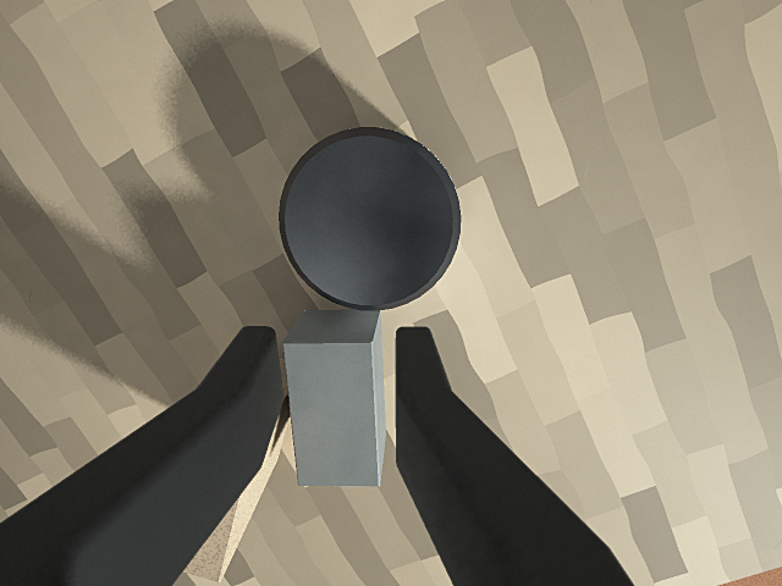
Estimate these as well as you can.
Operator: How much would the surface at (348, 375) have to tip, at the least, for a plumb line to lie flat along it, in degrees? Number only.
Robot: 90
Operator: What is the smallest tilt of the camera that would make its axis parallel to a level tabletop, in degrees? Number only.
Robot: 74
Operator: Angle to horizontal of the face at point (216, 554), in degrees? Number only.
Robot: 0
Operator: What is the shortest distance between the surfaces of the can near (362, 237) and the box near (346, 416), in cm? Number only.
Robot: 0.9
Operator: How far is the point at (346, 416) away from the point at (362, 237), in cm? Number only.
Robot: 8.7
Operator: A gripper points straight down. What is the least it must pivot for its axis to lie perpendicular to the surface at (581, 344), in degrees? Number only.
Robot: 0
